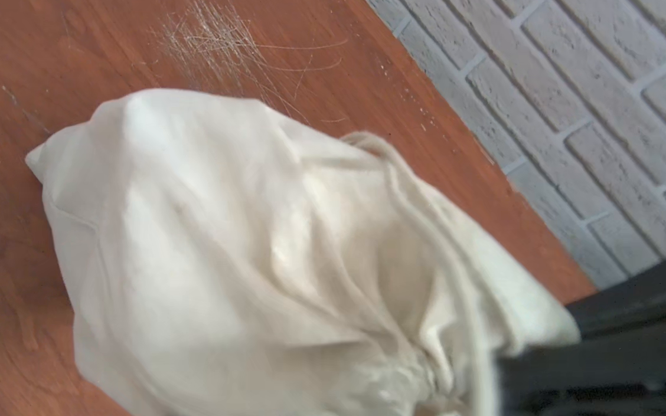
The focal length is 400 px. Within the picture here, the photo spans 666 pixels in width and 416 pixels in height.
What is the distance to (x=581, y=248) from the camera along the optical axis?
0.620 metres

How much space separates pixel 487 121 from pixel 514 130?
0.126 feet

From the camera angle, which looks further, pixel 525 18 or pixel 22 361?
pixel 525 18

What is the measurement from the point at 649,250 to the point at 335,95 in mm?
444

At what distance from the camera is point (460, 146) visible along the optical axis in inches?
21.69

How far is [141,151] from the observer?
0.112 metres

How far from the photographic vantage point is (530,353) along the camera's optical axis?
0.102 meters

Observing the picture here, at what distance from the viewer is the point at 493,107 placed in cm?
61.4

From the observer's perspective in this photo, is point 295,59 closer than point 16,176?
No

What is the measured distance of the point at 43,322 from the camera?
23.5 cm

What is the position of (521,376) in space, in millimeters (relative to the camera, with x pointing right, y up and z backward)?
(43, -37, -101)

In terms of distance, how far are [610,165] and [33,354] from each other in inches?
25.28

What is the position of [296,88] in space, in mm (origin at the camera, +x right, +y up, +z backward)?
(-44, 124, -442)

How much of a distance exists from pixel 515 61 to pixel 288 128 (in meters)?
0.539

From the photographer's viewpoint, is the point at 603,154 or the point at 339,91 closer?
the point at 339,91

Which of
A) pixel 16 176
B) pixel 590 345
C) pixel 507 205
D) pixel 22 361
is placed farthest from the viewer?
pixel 507 205

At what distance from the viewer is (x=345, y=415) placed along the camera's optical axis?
90mm

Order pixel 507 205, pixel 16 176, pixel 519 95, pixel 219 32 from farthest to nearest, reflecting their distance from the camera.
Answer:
pixel 519 95, pixel 507 205, pixel 219 32, pixel 16 176

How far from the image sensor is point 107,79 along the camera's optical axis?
1.081 ft

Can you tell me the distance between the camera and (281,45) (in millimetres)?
460

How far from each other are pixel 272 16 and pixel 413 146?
0.739ft

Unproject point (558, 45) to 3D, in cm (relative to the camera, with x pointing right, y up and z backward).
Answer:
(27.2, 18.9, -53.9)

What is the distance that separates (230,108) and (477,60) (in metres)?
0.553
